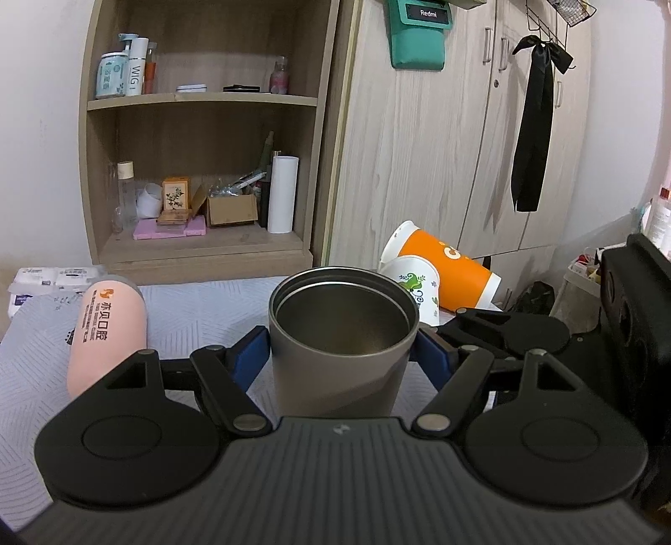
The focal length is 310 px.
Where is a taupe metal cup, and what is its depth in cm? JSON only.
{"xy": [343, 328], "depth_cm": 17.7}
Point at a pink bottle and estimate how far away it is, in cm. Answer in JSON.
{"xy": [110, 330], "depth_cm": 16.2}
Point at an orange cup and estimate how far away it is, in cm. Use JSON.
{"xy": [466, 284], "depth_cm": 32.4}
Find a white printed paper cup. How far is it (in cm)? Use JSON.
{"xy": [415, 273], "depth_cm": 28.6}
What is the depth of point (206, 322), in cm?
27.7
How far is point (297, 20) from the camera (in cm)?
64.7
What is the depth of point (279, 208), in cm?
69.9
